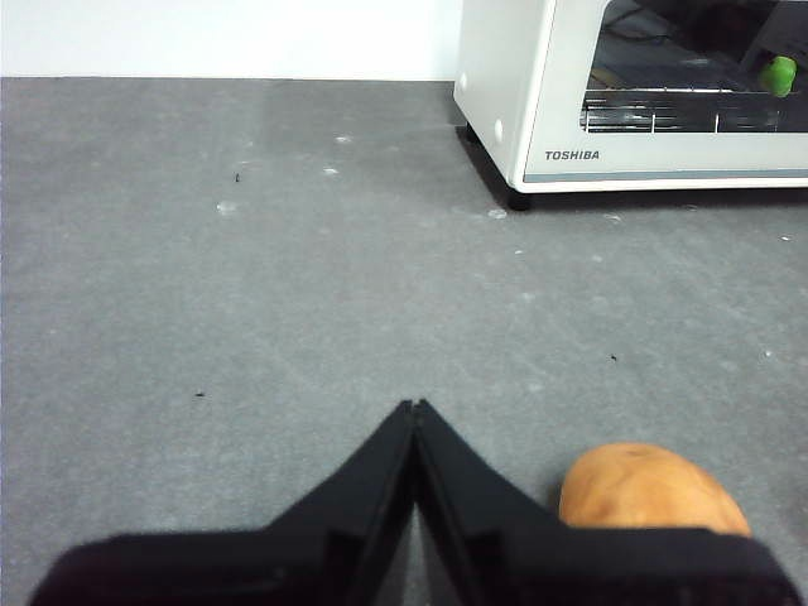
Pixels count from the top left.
Gripper pointing at the round orange-brown vegetable located at (650, 490) with under 5 cm of offset from its axis? (yes/no)
Answer: no
Forward gap along the gripper's pointing direction between gripper tips and the round orange-brown vegetable located at (650, 490) (cm)?
Answer: 4.5
